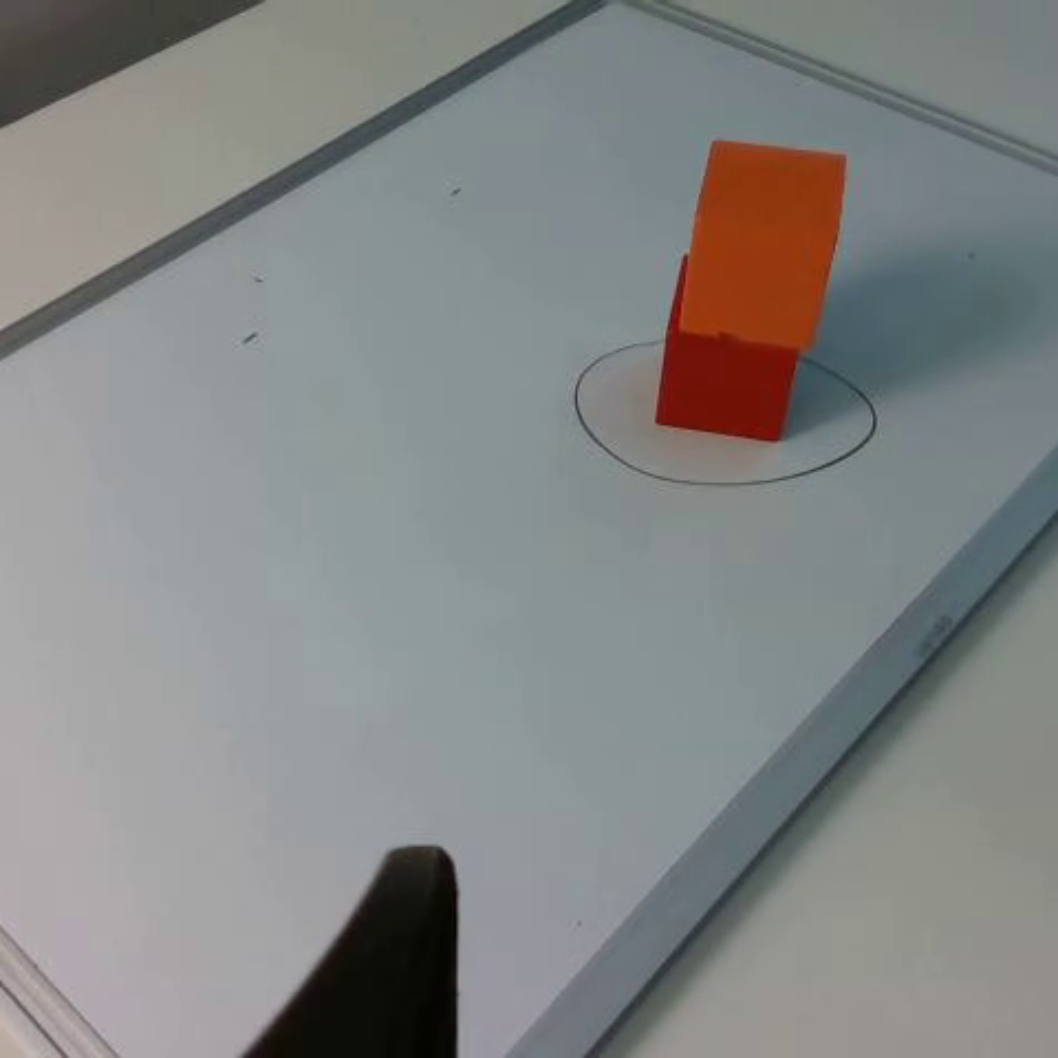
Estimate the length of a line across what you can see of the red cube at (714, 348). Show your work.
Physical size ≈ 4.9 cm
Endpoints: (667, 339), (797, 364)
Apparent size = √((797 - 667)² + (364 - 339)²) = 132 px
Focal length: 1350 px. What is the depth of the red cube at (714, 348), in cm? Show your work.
Distance = focal length · physical size / apparent size = 1350 · 4.9 / 132 = 50.1 cm
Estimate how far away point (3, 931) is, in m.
0.408
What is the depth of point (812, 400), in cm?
55.1
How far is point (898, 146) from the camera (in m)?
0.675
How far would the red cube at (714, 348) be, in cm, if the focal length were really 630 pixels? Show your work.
Distance = focal length · physical size / apparent size = 630 · 4.9 / 132 = 23.4 cm
